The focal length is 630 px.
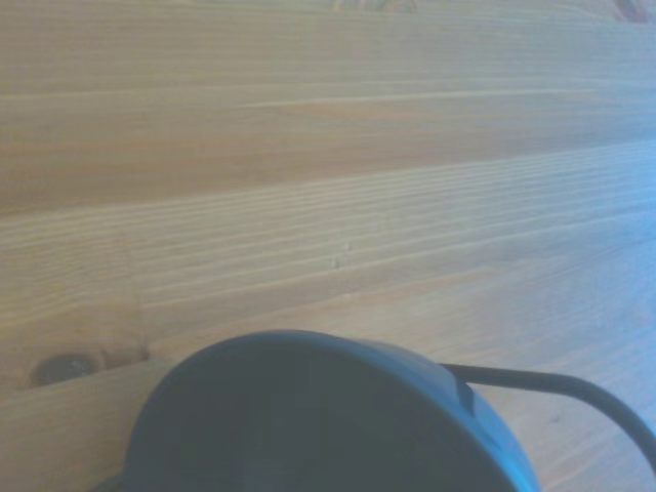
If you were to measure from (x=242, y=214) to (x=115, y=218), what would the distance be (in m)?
0.049

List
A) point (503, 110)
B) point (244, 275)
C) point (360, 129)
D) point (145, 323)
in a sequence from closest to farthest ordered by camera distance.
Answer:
point (145, 323) → point (244, 275) → point (360, 129) → point (503, 110)

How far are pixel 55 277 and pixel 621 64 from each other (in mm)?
350

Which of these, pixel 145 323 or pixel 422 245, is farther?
pixel 422 245

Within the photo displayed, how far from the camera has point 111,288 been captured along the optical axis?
22.3cm

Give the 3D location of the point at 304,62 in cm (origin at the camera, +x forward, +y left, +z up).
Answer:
(28.6, 1.0, 8.5)

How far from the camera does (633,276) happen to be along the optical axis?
351 mm

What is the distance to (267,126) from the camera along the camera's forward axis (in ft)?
0.881

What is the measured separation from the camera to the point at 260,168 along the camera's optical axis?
262 mm

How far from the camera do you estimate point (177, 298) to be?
23.3cm

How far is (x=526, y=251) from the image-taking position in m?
0.319

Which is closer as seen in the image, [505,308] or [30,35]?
[30,35]

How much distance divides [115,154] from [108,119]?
14 millimetres

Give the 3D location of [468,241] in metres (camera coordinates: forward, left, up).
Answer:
(0.304, -0.069, 0.004)

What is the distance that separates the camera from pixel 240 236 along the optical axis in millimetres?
250

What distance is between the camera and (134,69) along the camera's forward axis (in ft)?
0.814

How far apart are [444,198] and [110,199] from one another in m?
0.154

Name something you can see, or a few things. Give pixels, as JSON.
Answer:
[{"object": "rack wire", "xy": [559, 386]}, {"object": "blurred bowl", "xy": [308, 420]}]
